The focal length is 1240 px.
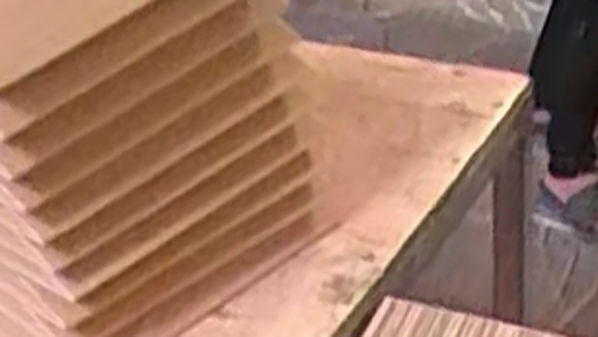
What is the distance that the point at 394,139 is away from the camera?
1103mm

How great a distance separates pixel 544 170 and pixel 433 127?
148.2cm

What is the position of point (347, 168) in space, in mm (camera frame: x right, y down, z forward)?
(42, 0, 1060)

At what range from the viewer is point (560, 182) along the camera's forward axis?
2.531 meters

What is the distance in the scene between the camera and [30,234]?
756 mm

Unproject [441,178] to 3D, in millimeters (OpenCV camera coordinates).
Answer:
(120, 8, 1044)

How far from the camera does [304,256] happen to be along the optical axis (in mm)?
914

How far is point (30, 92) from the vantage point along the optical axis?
0.725 metres

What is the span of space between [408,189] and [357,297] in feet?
0.465

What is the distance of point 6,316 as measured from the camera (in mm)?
835

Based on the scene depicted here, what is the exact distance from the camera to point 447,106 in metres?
1.090

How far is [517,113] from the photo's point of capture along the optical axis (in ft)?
3.453

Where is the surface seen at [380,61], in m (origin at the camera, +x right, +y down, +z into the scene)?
(0.078, -0.102, 1.181)

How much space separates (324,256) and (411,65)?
30.9cm

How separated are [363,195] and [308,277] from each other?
13.8cm

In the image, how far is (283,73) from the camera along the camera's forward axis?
2.943 feet
